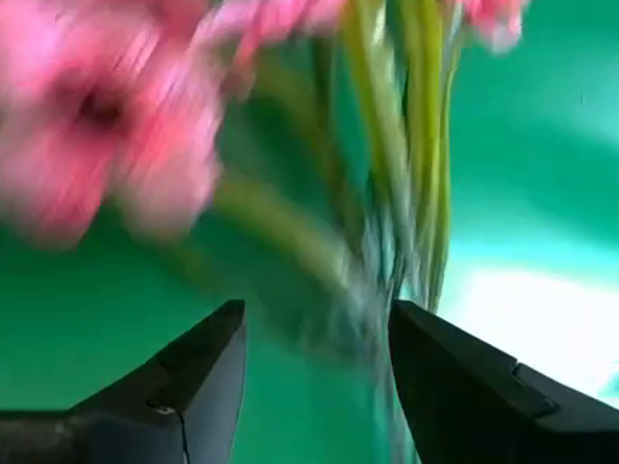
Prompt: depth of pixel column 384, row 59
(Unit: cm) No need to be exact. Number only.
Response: 13

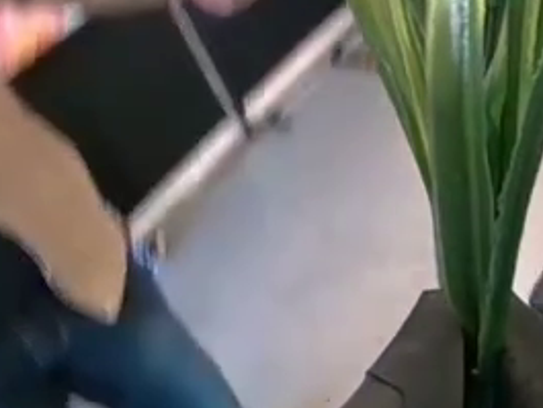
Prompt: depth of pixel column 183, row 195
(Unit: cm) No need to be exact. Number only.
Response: 234

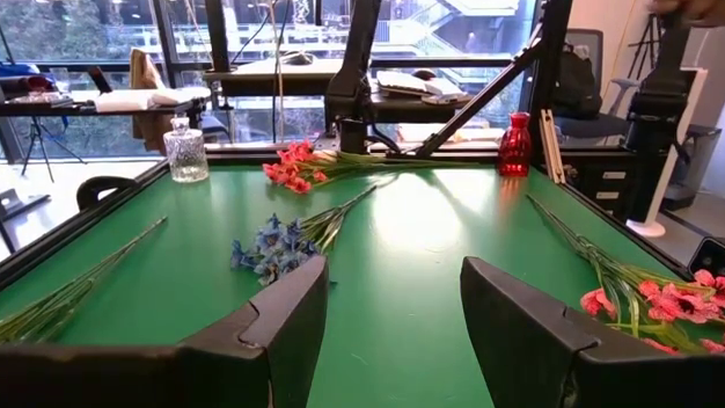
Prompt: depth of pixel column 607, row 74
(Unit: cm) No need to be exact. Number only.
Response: 334

